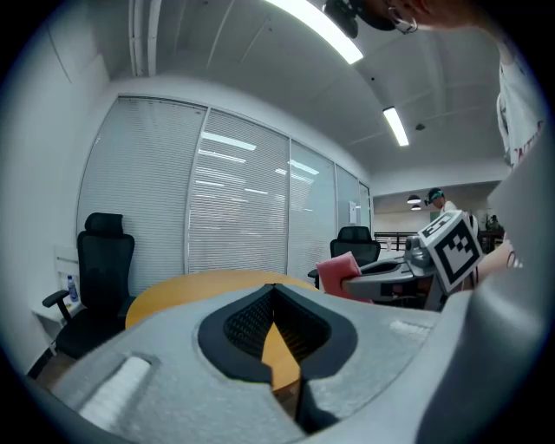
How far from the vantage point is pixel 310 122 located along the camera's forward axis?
2047 mm

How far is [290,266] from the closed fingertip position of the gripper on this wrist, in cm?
160.5

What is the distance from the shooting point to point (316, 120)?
2159mm

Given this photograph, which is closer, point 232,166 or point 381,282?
point 381,282

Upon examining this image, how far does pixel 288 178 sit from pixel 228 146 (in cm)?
82.3

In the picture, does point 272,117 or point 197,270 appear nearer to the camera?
point 197,270

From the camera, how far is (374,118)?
2.098m

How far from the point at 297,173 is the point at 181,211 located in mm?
1463

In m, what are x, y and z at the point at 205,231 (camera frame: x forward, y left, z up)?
(1.107, 0.643, -0.106)

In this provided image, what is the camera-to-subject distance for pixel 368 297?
13.7 centimetres

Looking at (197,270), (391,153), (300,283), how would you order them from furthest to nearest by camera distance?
(391,153) > (197,270) > (300,283)

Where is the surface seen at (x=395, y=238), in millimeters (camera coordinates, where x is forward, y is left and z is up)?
(3249, -3695, -554)

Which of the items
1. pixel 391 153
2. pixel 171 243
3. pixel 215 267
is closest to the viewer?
pixel 171 243

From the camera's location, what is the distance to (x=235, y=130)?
1.285 m

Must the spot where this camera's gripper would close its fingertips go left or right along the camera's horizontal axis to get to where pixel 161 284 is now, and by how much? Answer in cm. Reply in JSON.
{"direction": "left", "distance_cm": 70.7}

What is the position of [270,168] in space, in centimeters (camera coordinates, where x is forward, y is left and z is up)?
(152.3, 6.8, 62.8)

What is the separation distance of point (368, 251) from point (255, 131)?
1870mm

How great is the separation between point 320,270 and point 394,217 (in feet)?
17.219

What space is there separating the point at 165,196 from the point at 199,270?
2.403 ft

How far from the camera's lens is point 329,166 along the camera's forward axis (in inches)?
87.24

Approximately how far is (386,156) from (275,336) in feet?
16.208

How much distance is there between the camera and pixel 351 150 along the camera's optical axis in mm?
2881

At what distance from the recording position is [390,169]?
304.7 cm

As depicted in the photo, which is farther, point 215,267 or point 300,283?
point 215,267

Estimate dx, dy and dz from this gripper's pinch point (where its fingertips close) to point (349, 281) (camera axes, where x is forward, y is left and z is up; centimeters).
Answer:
(5.1, -9.4, -3.3)

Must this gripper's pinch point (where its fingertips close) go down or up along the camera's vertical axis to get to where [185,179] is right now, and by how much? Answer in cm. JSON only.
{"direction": "up", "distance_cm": 42.9}

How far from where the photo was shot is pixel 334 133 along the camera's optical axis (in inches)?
97.30
